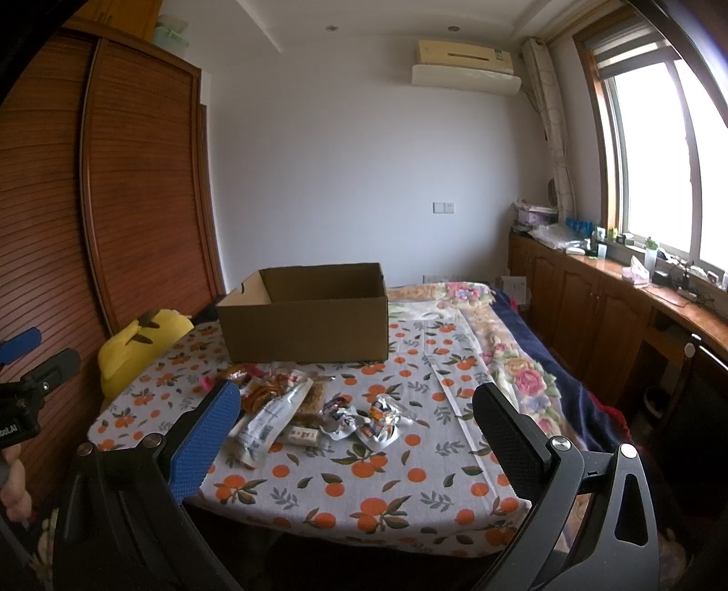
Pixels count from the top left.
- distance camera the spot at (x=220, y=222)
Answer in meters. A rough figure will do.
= 2.26
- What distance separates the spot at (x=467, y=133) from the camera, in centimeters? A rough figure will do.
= 183
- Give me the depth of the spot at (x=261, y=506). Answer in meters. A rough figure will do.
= 0.23
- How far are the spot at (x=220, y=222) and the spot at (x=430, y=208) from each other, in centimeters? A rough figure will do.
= 183
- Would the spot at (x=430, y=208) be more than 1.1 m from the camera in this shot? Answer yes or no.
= yes
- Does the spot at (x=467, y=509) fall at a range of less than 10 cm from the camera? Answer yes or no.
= no
